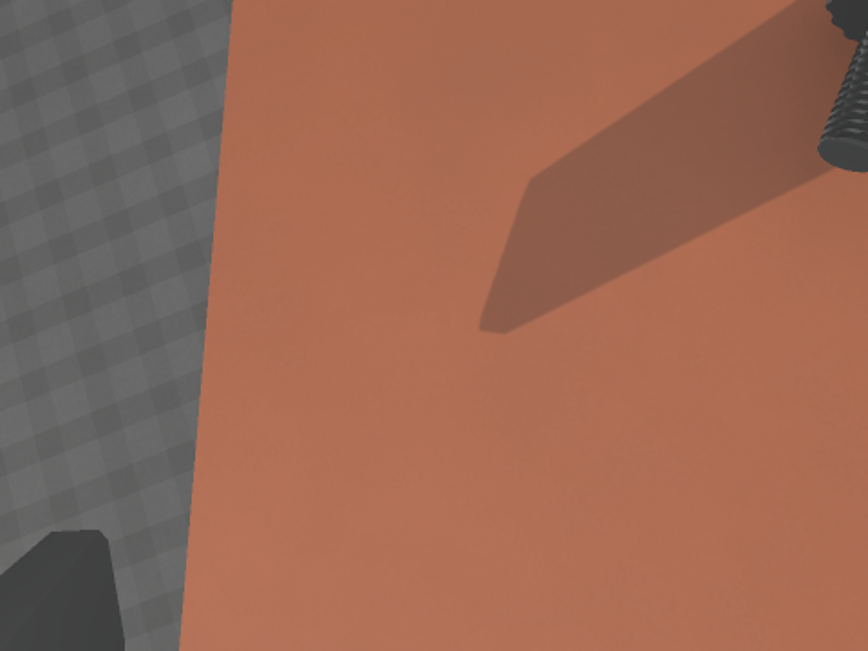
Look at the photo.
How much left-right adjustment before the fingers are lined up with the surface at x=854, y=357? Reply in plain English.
Probably 5.3 centimeters to the right.
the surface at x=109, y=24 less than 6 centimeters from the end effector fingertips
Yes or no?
no
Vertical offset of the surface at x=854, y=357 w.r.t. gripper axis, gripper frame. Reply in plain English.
About 1.4 centimeters up.
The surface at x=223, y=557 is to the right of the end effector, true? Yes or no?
no
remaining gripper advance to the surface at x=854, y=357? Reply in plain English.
Around 3.8 centimeters forward.
